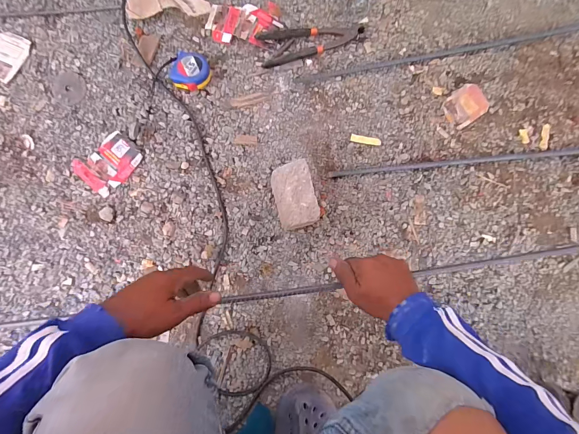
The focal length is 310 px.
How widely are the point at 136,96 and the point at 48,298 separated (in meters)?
0.41

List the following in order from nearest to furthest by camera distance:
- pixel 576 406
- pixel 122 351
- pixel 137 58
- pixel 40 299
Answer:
pixel 122 351
pixel 576 406
pixel 40 299
pixel 137 58

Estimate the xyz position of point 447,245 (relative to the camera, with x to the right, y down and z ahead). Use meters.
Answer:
(0.302, 0.055, 0.591)

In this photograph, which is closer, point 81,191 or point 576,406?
point 576,406

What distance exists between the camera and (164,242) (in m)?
0.58

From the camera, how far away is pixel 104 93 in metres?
0.61

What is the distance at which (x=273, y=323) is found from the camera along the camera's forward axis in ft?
1.84

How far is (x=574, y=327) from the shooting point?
58.2 centimetres

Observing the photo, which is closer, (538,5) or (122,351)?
(122,351)

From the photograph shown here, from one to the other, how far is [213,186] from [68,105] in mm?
329

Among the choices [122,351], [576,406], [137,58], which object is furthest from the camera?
[137,58]

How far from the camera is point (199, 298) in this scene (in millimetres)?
377

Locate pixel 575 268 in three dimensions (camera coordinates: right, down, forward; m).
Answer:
(0.543, 0.098, 0.585)

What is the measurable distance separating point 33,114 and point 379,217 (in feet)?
2.29

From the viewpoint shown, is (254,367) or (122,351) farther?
(254,367)

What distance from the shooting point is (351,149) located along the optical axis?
2.011ft

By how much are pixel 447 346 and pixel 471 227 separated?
337 mm

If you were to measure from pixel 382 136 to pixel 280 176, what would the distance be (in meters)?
0.24

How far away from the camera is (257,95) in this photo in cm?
61.7

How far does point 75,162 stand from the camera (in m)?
0.59

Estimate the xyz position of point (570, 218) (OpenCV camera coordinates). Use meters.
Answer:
(0.545, 0.004, 0.597)

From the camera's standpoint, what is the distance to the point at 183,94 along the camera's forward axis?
612 millimetres

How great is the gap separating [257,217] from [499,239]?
46.5cm
